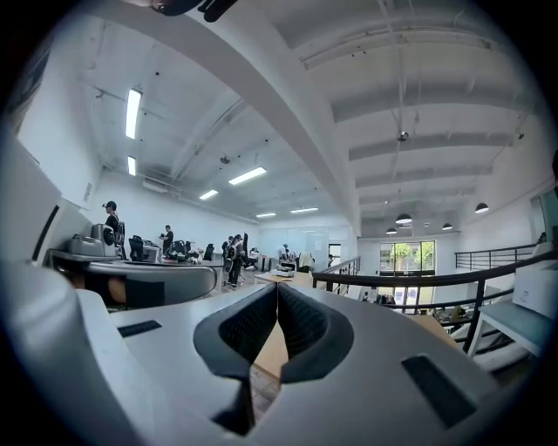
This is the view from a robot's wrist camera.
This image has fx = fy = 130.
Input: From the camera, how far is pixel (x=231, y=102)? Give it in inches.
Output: It's 68.3 inches away.
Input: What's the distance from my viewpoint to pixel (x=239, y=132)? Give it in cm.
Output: Its depth is about 259.3 centimeters.
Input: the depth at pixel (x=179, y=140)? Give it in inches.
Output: 99.5 inches, roughly.
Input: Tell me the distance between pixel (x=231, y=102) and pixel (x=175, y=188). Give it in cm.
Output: 429.6 centimeters or so.
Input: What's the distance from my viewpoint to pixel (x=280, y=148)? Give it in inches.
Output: About 122.4 inches.
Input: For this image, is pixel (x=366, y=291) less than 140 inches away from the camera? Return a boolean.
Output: False
